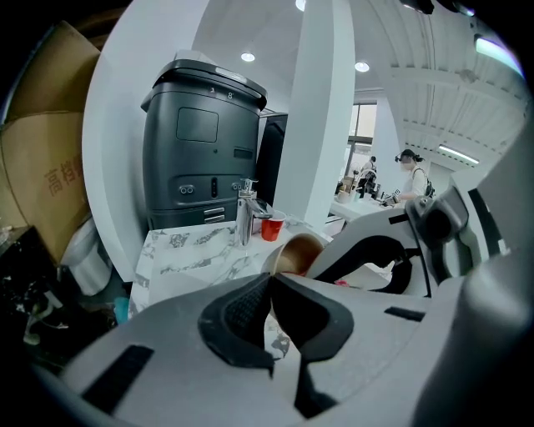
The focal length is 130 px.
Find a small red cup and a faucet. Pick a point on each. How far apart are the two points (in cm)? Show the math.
Small red cup: pixel (271, 226), depth: about 34.0 cm
Faucet: pixel (251, 207), depth: about 19.9 cm
Gap in the image plane: about 5.9 cm
Depth gap = 34.0 - 19.9 = 14.1 cm
Distance = sqrt(gap in the image plane^2 + depth gap^2) = sqrt(5.9^2 + 14.1^2) = 15.3 cm
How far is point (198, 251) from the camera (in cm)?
27.0
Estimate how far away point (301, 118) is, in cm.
49.1
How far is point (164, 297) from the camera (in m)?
0.17
